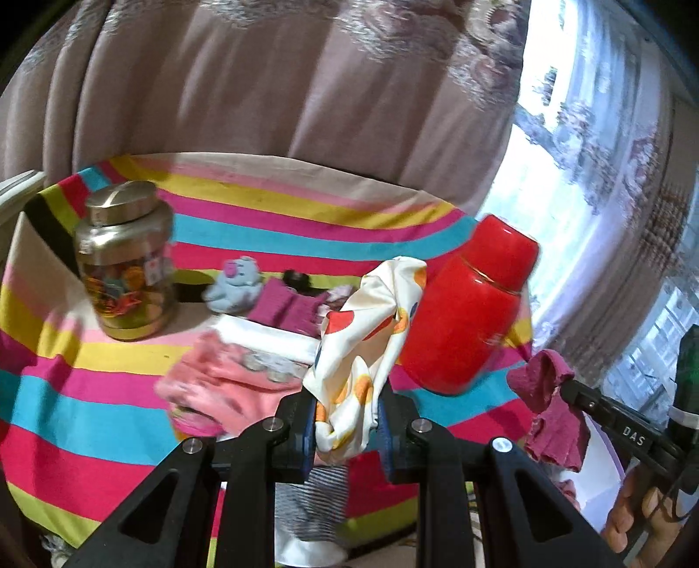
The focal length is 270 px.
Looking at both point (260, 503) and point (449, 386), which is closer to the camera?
point (260, 503)

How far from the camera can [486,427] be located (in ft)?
1.01

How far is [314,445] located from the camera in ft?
0.28

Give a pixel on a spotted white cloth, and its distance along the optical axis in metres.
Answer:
(371,315), 0.117 metres

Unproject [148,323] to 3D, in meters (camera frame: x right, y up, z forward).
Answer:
(-0.239, -0.028, 0.264)

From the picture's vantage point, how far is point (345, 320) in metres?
0.12

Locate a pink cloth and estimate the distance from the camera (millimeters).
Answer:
[219,385], 213 millimeters

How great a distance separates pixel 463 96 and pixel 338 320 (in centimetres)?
65.5

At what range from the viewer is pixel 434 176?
0.63 metres

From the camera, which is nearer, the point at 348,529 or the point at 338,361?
the point at 338,361

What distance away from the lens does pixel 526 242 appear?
0.791ft

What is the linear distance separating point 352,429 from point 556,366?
20.1 centimetres

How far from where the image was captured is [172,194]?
0.43 meters

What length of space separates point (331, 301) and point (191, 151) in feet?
1.39

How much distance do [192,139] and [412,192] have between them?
54.0cm

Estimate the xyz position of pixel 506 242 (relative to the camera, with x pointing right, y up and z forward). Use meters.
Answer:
(0.169, 0.061, 0.243)

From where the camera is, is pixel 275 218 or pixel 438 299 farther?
pixel 275 218

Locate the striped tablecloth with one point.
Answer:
(88, 393)

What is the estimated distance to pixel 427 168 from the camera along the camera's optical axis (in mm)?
617

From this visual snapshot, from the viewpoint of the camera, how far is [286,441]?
0.07 meters
